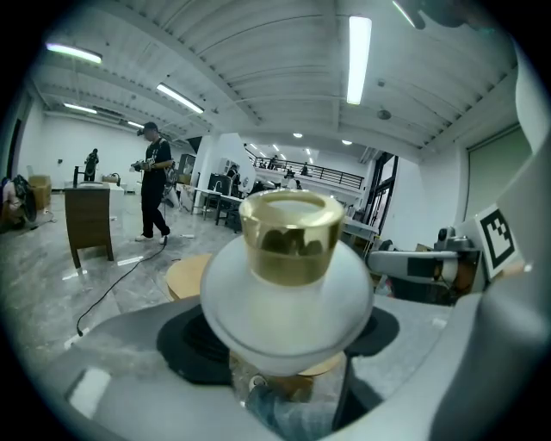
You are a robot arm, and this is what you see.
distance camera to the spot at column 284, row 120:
249.3 cm
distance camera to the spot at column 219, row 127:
318.2 cm
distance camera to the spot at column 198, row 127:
319.6 cm
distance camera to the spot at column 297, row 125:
242.8 cm
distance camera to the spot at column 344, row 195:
642.8 cm
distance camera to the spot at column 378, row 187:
433.0 cm
